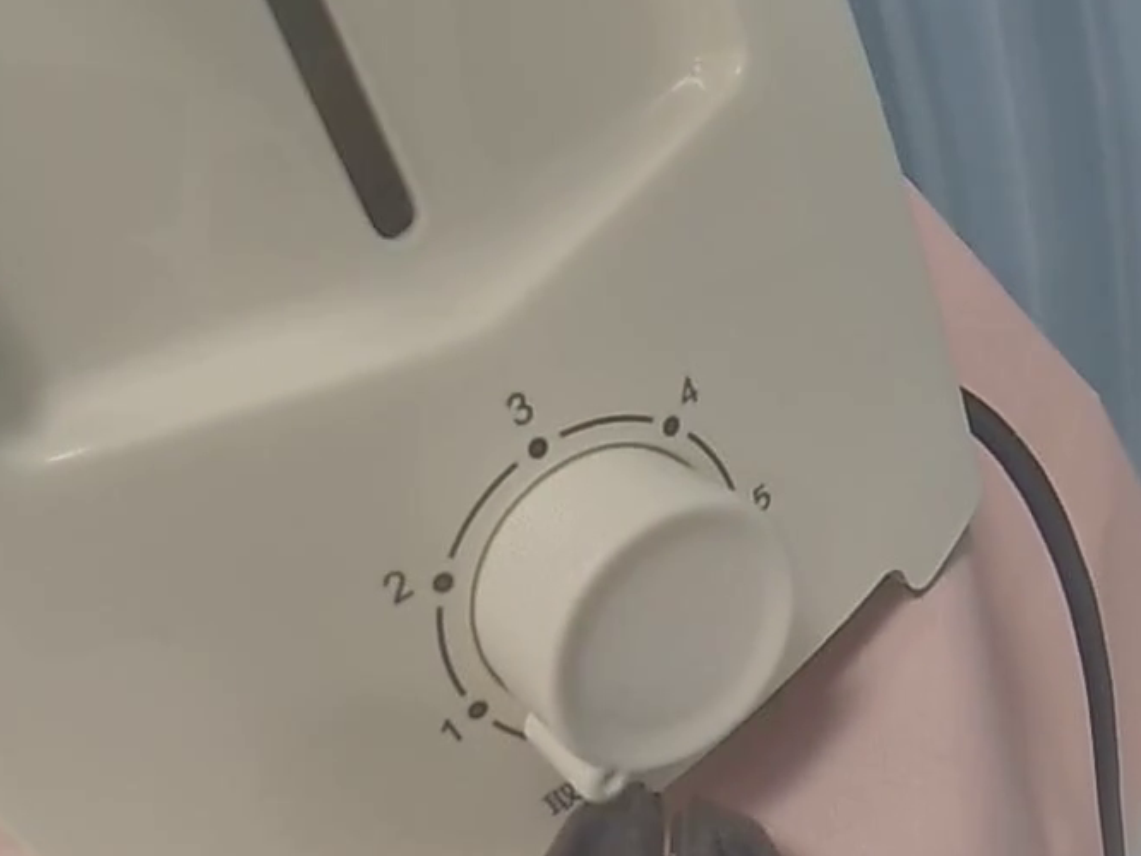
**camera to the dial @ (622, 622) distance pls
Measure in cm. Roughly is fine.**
8 centimeters

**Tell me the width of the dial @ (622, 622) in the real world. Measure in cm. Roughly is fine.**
3 centimeters

